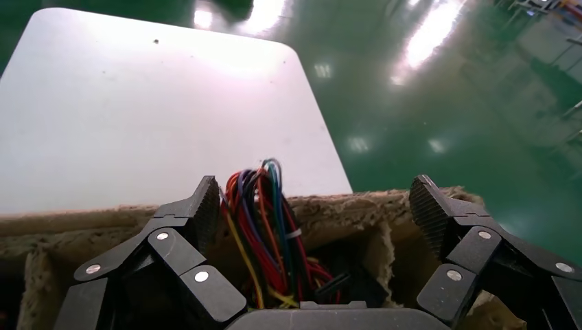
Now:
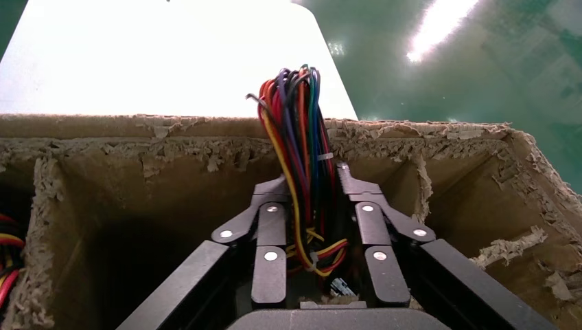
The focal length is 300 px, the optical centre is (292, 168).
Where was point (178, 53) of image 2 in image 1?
[165, 92]
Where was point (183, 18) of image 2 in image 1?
[170, 58]
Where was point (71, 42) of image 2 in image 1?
[60, 84]
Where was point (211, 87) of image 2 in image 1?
[195, 126]
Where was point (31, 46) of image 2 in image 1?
[21, 89]
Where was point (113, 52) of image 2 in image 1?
[101, 93]
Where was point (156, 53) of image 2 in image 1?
[143, 93]
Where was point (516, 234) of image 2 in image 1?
hidden
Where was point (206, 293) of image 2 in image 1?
on the gripper
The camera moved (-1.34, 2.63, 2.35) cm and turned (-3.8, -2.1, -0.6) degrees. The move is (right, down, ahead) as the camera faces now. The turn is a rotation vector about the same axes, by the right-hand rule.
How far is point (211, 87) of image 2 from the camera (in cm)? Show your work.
In image 1: (195, 126)
Lens distortion: small
Without the rotation = (195, 126) rotated by (3.8, 2.1, 0.6) degrees = (207, 105)
Shift in y = 105 − 87 = 18 px
Pixels from centre = 105 − 168 = -63 px
Depth = (focal length × move down − pixels from centre × move ahead) ÷ shift = (300 × 2.63 − (-63) × 2.35) ÷ 18 = (789 − (-148.05)) ÷ 18 = 937.05 ÷ 18 = 52.1 cm
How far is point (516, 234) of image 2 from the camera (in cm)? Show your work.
In image 1: hidden, so can't triangulate
Estimated depth ≈ 20.8 cm
